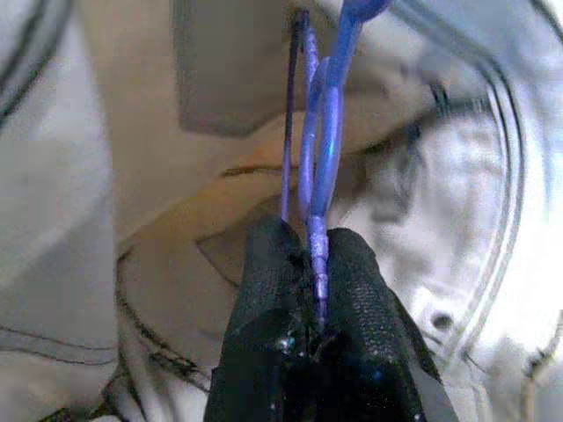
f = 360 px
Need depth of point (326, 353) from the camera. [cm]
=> 6.0 cm
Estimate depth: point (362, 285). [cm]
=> 6.7 cm
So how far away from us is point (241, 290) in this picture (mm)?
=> 70 mm
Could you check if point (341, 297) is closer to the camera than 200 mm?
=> Yep
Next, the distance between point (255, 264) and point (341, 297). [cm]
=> 1.9 cm
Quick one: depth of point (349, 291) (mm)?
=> 66 mm
